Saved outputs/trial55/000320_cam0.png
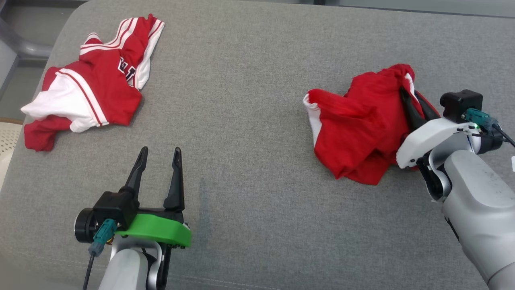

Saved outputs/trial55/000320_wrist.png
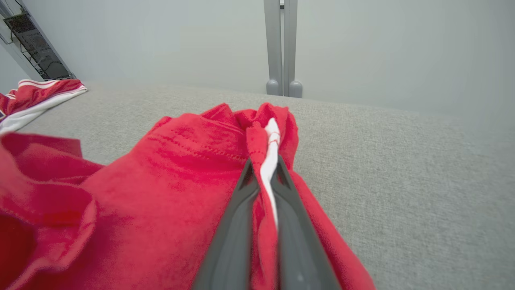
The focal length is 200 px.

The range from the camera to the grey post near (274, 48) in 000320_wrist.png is 20.6 inches.
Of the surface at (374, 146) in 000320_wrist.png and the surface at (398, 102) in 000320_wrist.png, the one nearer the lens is the surface at (374, 146) in 000320_wrist.png.
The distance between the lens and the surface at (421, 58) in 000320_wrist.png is 16.8 inches.
